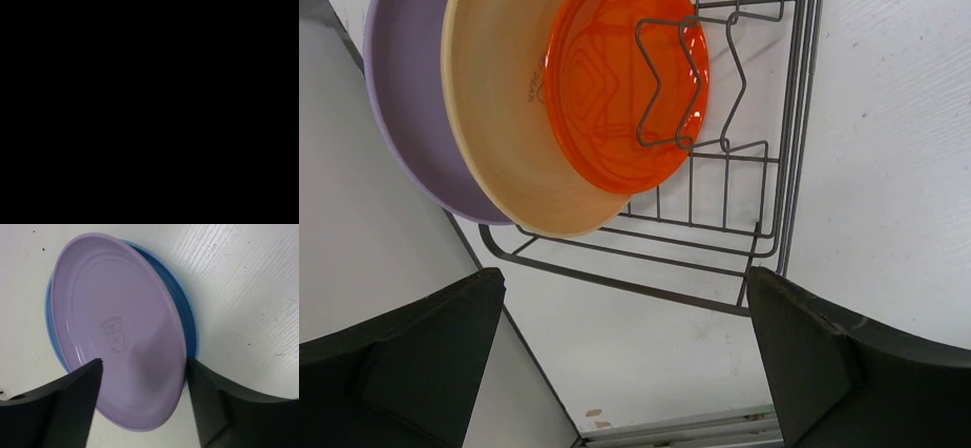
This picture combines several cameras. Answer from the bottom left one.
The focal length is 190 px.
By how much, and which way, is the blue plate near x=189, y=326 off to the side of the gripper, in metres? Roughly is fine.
0.04 m right to line up with the blue plate near x=189, y=326.
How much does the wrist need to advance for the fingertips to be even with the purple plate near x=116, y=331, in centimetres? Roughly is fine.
6 cm or so.
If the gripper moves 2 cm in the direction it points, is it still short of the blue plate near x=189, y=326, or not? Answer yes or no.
Yes
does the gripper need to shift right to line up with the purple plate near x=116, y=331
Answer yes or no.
No
